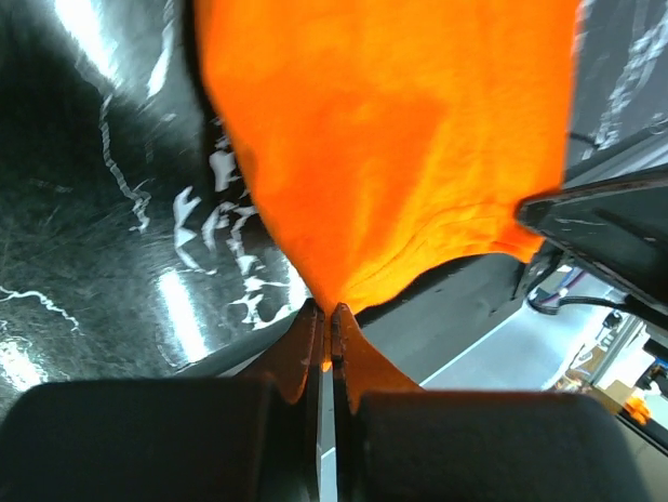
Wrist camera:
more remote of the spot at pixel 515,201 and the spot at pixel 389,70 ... the spot at pixel 515,201
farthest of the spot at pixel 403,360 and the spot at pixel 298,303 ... the spot at pixel 403,360
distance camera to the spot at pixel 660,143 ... 0.46 metres
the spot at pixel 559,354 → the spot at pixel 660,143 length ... 0.38 metres
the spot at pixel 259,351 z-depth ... 0.21 metres
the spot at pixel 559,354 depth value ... 0.70 metres
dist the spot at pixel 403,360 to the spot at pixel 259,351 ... 0.15 metres
